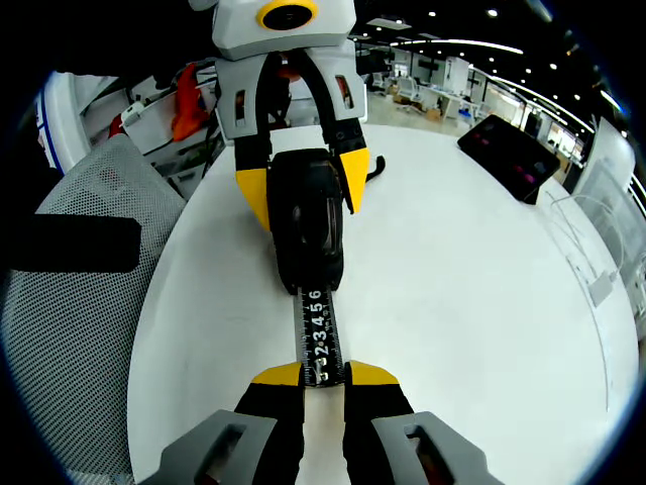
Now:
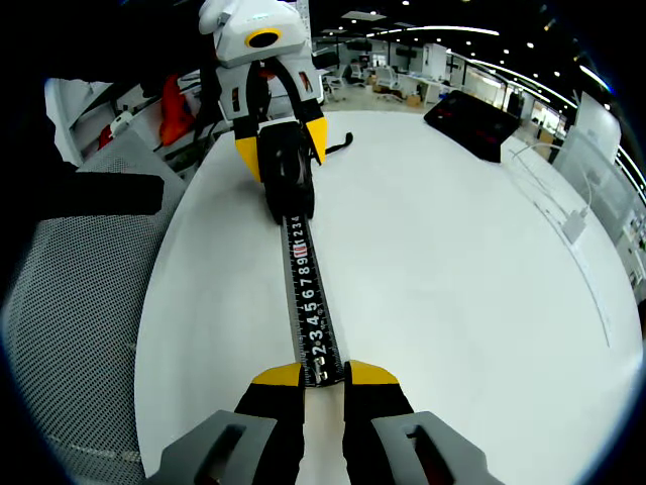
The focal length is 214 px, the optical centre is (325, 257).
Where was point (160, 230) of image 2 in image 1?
[152, 259]
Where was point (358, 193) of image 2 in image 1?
[393, 248]
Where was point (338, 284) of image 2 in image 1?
hidden
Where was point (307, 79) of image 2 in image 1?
[347, 87]
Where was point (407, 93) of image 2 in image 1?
[427, 106]
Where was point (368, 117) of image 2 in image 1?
[398, 136]
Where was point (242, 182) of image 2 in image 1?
[248, 216]
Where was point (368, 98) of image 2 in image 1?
[388, 108]
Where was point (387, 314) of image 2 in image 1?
hidden
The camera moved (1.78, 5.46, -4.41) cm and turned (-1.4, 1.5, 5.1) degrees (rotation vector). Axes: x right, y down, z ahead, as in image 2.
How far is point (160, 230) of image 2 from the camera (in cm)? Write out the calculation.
Match in image 1: (152, 259)
Lens distortion: too large to triangulate
Depth by eye ~ 23.7 cm
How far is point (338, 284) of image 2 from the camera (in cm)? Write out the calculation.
Match in image 1: hidden, so can't triangulate
Depth by eye ~ 16.5 cm
